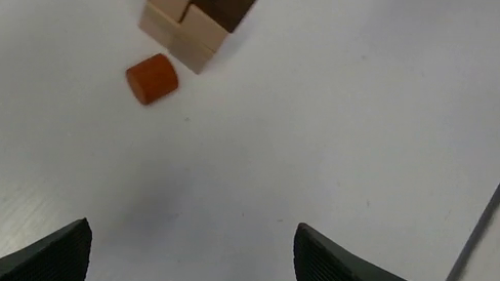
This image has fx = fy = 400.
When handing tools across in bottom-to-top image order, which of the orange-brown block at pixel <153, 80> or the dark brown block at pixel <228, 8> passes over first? the orange-brown block
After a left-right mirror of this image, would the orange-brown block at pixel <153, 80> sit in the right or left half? right
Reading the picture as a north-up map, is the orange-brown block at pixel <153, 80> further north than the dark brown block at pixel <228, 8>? no
